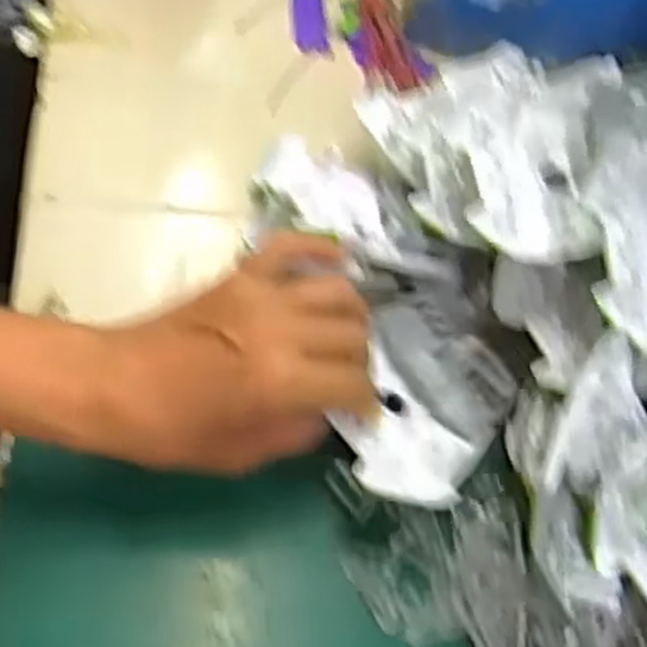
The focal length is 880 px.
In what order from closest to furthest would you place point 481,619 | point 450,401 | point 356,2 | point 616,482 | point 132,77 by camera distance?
point 616,482 → point 481,619 → point 450,401 → point 132,77 → point 356,2

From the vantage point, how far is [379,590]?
1.348 feet

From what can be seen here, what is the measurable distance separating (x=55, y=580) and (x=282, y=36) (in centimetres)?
39.4

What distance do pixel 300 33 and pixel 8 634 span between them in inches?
16.98

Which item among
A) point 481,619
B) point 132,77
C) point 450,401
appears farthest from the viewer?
point 132,77

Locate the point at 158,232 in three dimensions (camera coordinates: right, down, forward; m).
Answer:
(-0.098, -0.054, 0.517)

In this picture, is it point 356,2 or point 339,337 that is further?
point 356,2

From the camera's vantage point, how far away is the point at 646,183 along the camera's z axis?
0.43m

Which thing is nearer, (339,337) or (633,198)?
(339,337)

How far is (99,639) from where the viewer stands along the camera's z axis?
38.3 centimetres

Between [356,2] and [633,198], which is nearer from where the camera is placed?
[633,198]

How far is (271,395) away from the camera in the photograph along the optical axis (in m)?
0.36

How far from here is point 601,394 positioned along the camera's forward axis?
366 mm

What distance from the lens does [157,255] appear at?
52.4 cm

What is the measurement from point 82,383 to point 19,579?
0.10m

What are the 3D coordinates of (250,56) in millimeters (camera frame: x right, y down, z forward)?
(-52, -188, 605)

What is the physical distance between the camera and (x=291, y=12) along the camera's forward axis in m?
0.64

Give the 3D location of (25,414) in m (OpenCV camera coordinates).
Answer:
(-0.116, 0.035, 0.347)

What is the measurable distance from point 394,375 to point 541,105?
16.5 centimetres

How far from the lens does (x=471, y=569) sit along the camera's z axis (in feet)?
1.36

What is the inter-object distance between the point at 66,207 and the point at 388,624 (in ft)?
0.91

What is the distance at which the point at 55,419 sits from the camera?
34.9 centimetres

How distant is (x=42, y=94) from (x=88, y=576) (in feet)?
0.99
